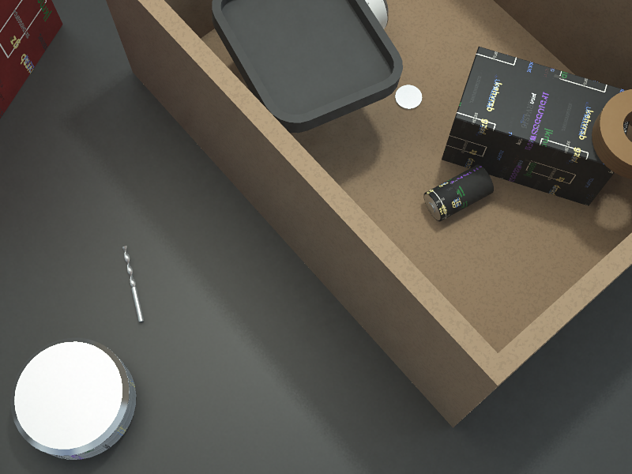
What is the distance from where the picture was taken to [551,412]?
2.164 ft

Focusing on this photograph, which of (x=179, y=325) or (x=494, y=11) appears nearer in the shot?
(x=179, y=325)

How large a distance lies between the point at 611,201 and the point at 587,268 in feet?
0.207

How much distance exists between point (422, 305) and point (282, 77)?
0.760 ft

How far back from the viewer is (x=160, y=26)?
0.581 metres

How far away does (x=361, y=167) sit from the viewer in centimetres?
72.5

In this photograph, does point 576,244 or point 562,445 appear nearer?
point 562,445

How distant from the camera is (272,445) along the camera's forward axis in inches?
25.63

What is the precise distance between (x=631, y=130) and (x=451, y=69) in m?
0.160

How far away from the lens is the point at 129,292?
2.268 feet

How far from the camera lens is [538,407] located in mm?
661

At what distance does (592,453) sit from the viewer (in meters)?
0.649

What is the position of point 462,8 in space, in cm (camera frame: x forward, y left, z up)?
(77.9, -13.0, 20.3)

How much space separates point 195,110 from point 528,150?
253 millimetres

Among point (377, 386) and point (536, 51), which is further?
point (536, 51)

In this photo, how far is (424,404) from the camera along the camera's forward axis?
66.2cm

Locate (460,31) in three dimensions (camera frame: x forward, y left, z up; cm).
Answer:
(77.1, -12.7, 18.1)

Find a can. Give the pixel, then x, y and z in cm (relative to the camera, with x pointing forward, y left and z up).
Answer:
(73, 399), at (62.7, 17.4, -11.6)
